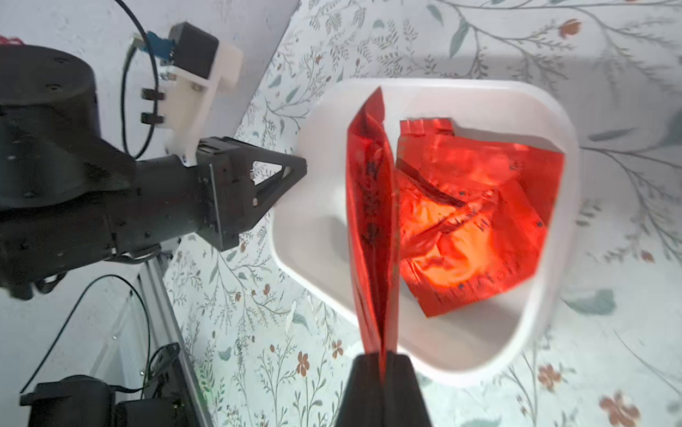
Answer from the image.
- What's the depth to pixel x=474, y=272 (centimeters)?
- I'd say 23.7 cm.
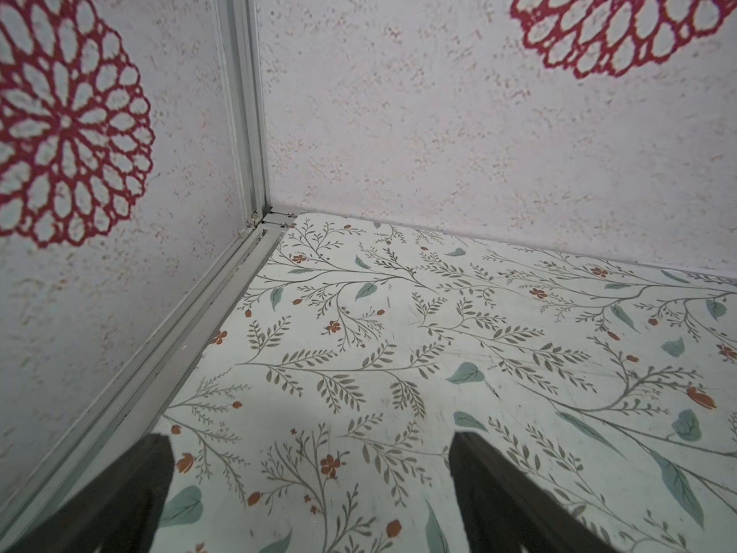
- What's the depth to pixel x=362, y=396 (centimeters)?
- I'd say 24.2 cm.
